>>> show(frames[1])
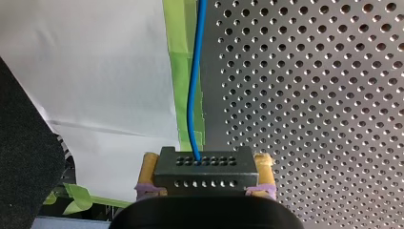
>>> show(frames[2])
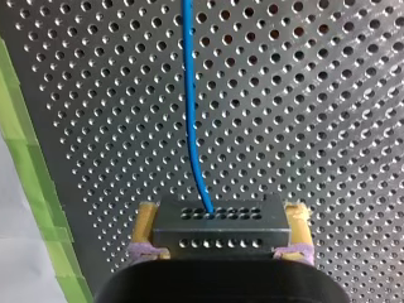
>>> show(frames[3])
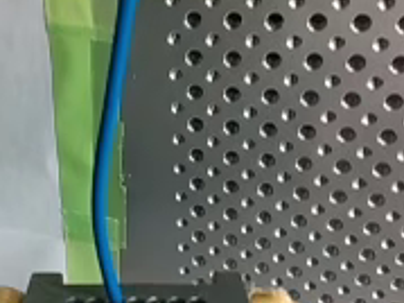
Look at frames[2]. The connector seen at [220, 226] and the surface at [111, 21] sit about 0.282 m from each other.
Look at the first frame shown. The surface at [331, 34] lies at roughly 0.308 m from the camera.
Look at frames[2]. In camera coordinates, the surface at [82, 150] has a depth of 0.425 m.
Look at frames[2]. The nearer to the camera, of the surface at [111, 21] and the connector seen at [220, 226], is the connector seen at [220, 226].
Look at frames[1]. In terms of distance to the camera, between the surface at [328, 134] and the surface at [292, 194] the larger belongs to the surface at [292, 194].
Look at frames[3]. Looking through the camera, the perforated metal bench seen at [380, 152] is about 0.375 m away.
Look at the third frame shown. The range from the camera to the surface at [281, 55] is 0.355 m.
